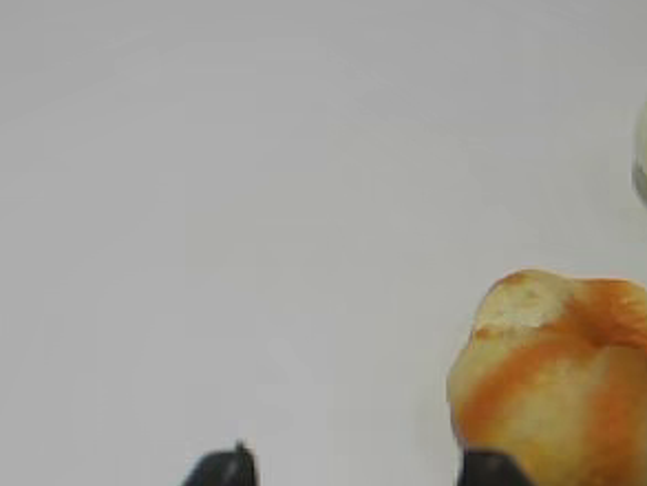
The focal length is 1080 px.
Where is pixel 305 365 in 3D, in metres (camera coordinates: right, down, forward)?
(-0.006, 0.042, 0.371)

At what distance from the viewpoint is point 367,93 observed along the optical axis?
1.486 feet

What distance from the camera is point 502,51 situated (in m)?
0.464

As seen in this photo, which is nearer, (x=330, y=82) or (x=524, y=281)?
(x=524, y=281)

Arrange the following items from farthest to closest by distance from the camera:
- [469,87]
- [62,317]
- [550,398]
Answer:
[469,87] → [62,317] → [550,398]

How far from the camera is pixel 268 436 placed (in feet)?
1.168

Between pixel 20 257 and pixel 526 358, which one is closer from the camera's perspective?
pixel 526 358

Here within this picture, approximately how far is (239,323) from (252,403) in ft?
0.109

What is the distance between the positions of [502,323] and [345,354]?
0.065 m

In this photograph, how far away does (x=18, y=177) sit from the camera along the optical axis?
0.439 m

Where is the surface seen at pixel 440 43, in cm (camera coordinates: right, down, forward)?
(5.1, -8.6, 46.9)

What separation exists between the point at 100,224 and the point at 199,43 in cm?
10.7

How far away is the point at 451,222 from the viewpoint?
1.332 feet

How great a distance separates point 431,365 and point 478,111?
124mm

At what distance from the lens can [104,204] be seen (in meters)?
0.426

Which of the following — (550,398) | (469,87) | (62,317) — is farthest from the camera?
(469,87)

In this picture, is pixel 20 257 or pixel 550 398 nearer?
pixel 550 398

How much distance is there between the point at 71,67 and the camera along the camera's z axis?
47.9 centimetres

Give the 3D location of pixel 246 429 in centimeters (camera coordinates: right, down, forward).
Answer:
(-2.5, 6.2, 35.8)

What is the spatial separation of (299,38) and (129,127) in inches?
3.39

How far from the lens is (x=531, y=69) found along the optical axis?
0.456 metres

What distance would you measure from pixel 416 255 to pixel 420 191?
31mm

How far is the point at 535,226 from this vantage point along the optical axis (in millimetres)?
402
